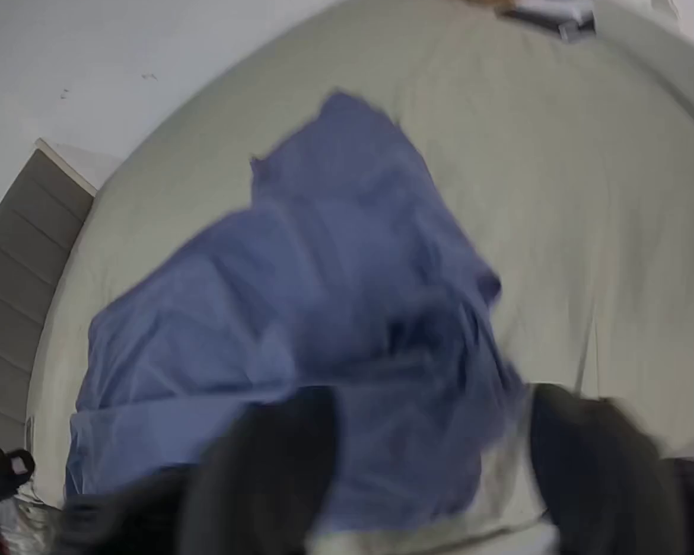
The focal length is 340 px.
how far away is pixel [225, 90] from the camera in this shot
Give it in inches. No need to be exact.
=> about 31 in
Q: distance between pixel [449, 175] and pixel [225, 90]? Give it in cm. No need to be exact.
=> about 78 cm
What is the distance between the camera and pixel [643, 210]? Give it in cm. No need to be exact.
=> about 17 cm
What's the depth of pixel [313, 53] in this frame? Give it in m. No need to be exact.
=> about 0.60 m
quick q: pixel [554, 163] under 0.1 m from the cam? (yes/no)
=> no
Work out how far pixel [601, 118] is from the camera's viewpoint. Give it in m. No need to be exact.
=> about 0.21 m
